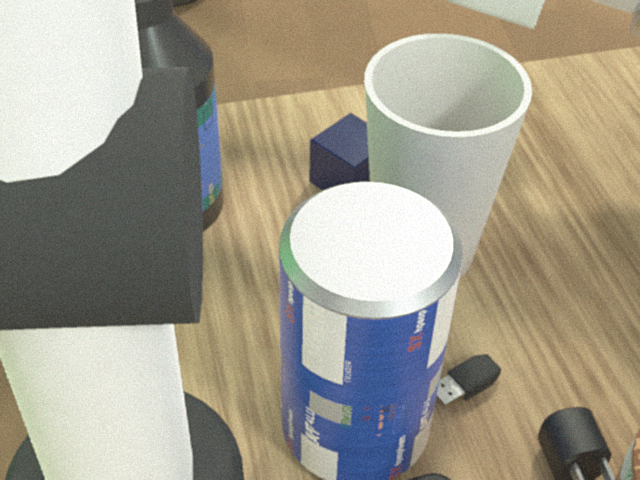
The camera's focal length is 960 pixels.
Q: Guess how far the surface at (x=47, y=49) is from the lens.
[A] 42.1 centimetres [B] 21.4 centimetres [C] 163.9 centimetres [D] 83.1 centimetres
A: B
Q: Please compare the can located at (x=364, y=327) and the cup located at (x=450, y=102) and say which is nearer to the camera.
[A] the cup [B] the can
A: B
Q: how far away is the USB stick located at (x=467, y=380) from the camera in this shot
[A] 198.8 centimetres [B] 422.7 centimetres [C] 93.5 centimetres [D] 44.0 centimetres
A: D
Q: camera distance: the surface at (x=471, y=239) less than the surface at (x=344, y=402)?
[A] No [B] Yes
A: A
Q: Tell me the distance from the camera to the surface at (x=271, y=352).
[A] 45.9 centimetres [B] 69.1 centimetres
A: A
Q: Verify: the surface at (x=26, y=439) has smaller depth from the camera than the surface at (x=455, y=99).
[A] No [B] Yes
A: B
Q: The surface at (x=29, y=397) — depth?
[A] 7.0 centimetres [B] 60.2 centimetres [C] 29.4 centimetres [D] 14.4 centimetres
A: C
